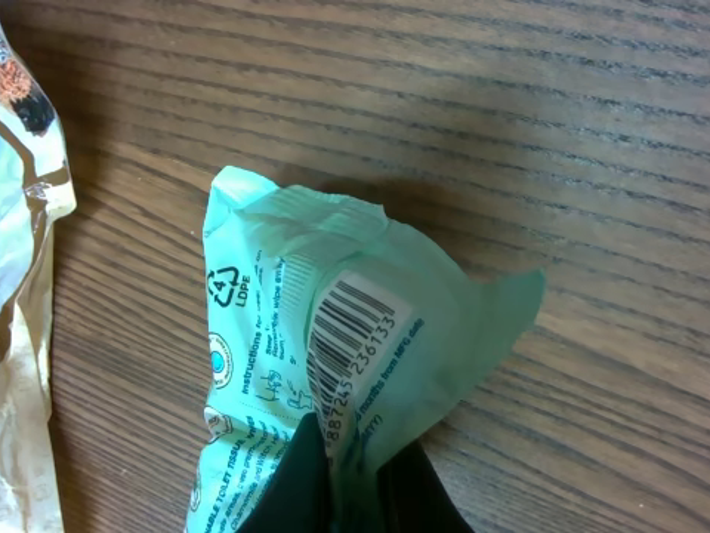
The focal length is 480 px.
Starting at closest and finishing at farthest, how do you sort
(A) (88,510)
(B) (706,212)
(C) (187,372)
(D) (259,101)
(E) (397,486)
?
(E) (397,486) < (B) (706,212) < (D) (259,101) < (C) (187,372) < (A) (88,510)

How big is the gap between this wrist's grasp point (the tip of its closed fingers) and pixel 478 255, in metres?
0.07

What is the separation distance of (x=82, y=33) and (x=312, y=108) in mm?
84

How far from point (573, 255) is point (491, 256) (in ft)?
0.07

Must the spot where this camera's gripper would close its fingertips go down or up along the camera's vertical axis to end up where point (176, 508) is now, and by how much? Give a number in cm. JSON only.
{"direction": "down", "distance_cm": 5.6}

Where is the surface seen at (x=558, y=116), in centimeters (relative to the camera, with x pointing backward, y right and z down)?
(-12.8, 5.5, -4.1)

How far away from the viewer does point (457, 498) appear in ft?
0.50

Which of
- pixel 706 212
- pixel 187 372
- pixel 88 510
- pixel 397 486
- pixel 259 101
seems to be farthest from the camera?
pixel 88 510

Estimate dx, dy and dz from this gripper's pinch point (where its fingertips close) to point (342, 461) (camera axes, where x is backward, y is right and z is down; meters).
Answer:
(0.019, -0.005, -0.004)

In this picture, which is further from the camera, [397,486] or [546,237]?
[546,237]

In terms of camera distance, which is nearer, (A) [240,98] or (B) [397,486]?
(B) [397,486]

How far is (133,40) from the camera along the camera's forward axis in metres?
0.15

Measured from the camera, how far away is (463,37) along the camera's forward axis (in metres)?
0.13

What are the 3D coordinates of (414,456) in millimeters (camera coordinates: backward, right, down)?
(-74, 9, 30)

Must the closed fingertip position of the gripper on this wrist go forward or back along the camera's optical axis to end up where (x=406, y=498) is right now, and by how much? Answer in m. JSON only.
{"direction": "back", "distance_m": 0.032}

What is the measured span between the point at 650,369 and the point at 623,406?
1.3 cm

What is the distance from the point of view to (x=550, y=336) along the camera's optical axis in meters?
0.14

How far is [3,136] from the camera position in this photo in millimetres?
159

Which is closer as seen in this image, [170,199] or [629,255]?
[629,255]

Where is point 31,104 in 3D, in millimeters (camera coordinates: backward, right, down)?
(-153, -102, -51)

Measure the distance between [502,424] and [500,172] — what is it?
0.08 meters

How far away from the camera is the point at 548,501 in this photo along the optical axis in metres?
0.15

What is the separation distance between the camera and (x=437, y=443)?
0.498 feet

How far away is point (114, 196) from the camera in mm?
166

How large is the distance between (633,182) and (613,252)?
0.02 m

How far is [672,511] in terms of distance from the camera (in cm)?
13.7

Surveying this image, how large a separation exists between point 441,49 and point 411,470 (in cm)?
11.1
